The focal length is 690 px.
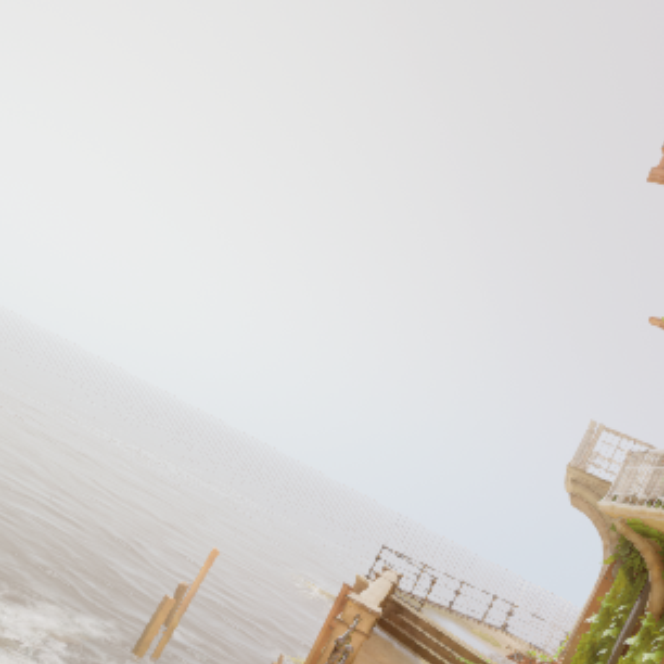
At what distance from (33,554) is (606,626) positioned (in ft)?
97.1

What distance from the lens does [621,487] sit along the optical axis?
13.3 meters

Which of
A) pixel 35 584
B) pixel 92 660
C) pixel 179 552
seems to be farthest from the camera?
pixel 179 552

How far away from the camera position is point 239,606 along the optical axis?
45.2 m

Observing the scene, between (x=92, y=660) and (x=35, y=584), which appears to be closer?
(x=92, y=660)

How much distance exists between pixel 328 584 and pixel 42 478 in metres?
35.0

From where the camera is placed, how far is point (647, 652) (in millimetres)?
12288

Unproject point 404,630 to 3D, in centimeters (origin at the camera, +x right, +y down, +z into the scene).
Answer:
(165, 712, 1594)

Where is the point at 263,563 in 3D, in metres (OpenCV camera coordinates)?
(-6.97, 23.11, 65.89)

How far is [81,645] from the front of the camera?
999 inches

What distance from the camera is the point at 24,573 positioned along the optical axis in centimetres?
3061

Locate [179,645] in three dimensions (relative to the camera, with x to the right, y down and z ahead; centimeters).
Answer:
(-761, 1557, 3205)

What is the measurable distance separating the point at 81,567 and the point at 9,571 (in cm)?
634

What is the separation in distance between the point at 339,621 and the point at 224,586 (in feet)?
138

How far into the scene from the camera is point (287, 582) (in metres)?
62.2

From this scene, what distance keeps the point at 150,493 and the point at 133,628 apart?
41.7 meters

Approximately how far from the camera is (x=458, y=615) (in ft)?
70.1

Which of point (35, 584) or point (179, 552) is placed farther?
point (179, 552)

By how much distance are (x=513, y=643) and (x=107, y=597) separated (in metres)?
21.1

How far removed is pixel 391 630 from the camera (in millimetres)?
15676

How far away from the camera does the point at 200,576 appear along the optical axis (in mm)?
27094

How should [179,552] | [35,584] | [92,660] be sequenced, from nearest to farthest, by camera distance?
[92,660], [35,584], [179,552]
